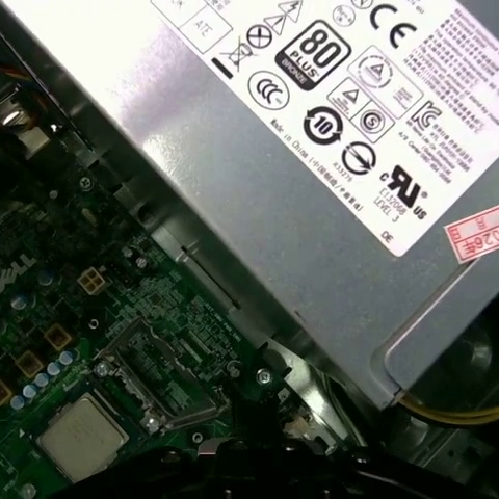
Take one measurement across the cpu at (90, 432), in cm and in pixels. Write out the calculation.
Actual size ≈ 3.4 cm
Edge pixels: (55, 463), (111, 415)
Apparent size = √((111 - 55)² + (463 - 415)²) = 74 px
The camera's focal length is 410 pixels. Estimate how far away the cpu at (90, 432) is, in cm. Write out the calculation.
Depth = focal length · actual size / apparent size = 410 · 3.4 / 74 = 18.8 cm
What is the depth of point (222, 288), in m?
0.211
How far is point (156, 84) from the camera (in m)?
0.070
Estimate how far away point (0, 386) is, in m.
0.191
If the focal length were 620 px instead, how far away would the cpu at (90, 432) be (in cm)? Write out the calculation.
Depth = focal length · actual size / apparent size = 620 · 3.4 / 74 = 28.5 cm
